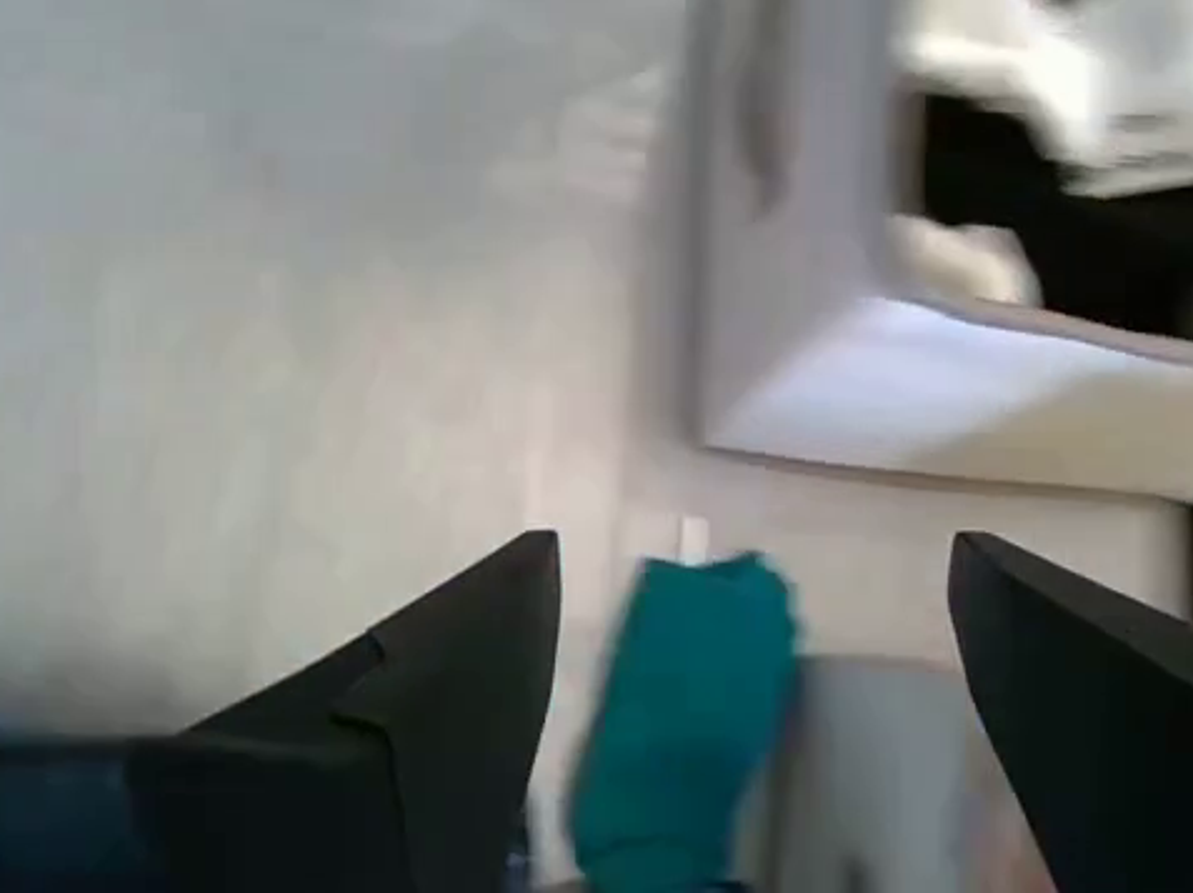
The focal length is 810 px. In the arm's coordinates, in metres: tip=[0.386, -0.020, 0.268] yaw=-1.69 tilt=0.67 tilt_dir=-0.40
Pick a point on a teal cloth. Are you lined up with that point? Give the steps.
Teal cloth: at (681, 706)
Going straight down, the gripper lands at: (578, 649)
Gap right in the picture: about 0.045 m
Gap up in the picture: about -0.025 m
Picture right, in the arm's axes = (cos(yaw), sin(yaw)) = (cos(-1.69), sin(-1.69)) = (-0.119, -0.993)
Picture up, in the arm's axes = (-sin(yaw), cos(yaw)) = (0.993, -0.119)
Move = gap right * picture right + gap up * picture up = 0.045 * (-0.119, -0.993) + (-0.025) * (0.993, -0.119) = (-0.030, -0.042) m
Target = tip + move = (0.386, -0.020) + (-0.030, -0.042) = (0.356, -0.062) m
Length of the move = sqrt((-0.030)^2 + (-0.042)^2) = 0.052 m
Lined up (within 0.02 m)? 0.052 >= 0.02, so no
